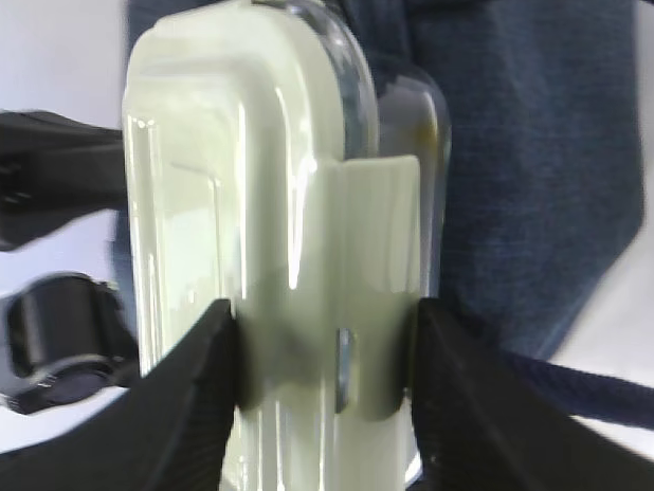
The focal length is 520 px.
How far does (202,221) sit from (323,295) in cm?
3.9

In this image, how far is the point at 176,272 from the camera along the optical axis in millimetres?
135

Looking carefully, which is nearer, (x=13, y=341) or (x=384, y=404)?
(x=384, y=404)

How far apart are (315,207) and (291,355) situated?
2.9 centimetres

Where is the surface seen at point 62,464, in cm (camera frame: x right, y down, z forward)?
(-3.1, 2.6, 6.3)

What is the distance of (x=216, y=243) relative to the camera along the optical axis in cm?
11.4

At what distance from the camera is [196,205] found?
0.12 meters

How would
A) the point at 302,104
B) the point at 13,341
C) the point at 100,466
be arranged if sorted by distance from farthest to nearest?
the point at 13,341 > the point at 302,104 > the point at 100,466

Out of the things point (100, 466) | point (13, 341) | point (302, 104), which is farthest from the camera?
point (13, 341)

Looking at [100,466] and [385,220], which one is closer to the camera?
[100,466]

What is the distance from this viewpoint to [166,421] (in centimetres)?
7.3

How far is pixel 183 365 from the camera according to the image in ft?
0.29

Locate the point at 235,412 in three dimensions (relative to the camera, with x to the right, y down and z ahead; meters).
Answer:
(-0.019, 0.035, 0.111)

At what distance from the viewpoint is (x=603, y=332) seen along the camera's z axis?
0.860 feet

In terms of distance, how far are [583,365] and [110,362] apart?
359 mm

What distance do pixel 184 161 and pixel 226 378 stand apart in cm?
5.0

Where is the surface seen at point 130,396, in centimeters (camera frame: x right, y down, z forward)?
(-3.0, 2.3, 8.0)

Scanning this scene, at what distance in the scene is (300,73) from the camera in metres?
0.09

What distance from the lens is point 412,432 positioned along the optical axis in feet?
0.38

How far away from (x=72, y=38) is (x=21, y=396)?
34.6cm

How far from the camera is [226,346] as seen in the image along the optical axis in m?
0.10

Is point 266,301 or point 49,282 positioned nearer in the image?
point 266,301

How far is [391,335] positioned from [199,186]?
0.173ft
